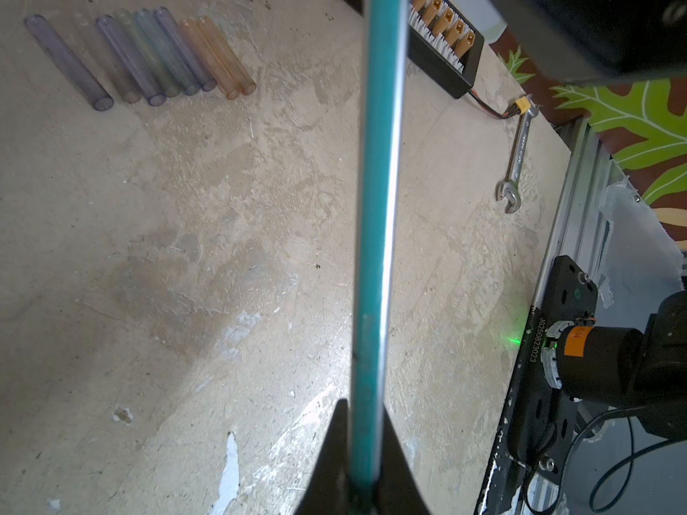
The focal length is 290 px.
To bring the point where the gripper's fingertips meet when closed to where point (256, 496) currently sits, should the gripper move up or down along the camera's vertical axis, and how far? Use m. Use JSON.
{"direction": "down", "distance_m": 0.077}

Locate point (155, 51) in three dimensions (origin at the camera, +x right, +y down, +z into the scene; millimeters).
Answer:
(-111, -114, 176)

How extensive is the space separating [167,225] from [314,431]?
0.15 m

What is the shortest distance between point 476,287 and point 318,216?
0.16 meters

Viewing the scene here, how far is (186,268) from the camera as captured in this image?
16.9 centimetres

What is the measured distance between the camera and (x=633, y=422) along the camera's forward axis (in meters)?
0.32

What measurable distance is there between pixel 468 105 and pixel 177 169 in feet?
0.88

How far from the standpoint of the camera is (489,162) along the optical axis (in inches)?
11.32

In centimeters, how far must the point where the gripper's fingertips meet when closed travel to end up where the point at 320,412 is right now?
10.4

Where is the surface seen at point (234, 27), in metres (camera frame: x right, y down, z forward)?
(-0.074, -0.147, 0.200)

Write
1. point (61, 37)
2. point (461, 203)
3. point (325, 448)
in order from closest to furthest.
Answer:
point (325, 448)
point (61, 37)
point (461, 203)

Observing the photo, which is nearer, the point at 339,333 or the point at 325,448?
the point at 325,448

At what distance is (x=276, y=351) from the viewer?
18.2 cm

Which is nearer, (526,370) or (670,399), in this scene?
(670,399)

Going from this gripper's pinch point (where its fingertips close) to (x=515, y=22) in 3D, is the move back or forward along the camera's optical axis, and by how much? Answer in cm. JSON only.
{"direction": "back", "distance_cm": 2.8}

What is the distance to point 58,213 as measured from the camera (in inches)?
5.95

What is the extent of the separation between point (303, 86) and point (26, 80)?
5.80 inches

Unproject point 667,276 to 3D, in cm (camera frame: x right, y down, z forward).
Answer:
(48.7, 2.6, 40.7)

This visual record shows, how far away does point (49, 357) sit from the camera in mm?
143

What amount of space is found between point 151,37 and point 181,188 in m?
0.09

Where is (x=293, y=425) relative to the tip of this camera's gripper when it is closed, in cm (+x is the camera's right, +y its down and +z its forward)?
(-3.6, 4.7, 8.5)

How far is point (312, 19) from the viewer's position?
8.89 inches

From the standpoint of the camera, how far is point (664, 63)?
61mm

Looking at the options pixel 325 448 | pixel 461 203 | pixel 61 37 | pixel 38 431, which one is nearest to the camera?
pixel 325 448

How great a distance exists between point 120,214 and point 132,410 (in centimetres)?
9.5

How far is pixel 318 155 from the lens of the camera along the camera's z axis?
8.34 inches

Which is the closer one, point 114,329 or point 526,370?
point 114,329
